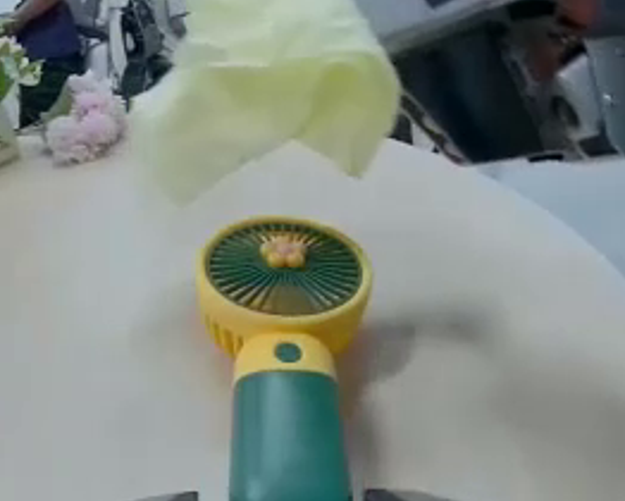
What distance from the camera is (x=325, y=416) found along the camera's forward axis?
113 mm

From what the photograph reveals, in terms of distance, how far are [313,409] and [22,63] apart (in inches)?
21.79

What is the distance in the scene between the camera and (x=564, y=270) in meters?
0.31

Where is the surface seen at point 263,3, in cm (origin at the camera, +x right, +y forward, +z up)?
(-1.8, 13.6, 10.0)

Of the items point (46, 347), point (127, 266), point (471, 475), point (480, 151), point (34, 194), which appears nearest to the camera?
point (471, 475)

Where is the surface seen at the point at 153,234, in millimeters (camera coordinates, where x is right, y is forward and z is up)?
(-117, 256, 14)

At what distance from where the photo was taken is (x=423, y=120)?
0.18 meters

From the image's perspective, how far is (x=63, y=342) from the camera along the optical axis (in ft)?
0.49

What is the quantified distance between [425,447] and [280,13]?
18.2cm

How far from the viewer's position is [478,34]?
140 millimetres

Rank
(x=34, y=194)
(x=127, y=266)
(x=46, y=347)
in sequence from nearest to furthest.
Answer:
(x=46, y=347)
(x=127, y=266)
(x=34, y=194)

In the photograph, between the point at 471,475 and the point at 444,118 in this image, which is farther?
the point at 444,118

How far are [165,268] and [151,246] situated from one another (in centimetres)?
3.3

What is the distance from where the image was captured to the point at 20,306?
168 millimetres

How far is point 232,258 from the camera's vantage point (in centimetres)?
15.1

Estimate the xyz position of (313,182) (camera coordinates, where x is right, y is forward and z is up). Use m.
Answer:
(0.002, 0.404, 0.075)

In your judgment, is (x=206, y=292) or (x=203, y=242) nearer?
(x=206, y=292)

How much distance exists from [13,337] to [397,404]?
194 millimetres

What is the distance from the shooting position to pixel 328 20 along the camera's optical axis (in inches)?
5.14

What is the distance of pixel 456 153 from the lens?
18.6 cm

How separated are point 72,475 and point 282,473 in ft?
0.25

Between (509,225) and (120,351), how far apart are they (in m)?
0.40

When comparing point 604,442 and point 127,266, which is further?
point 127,266
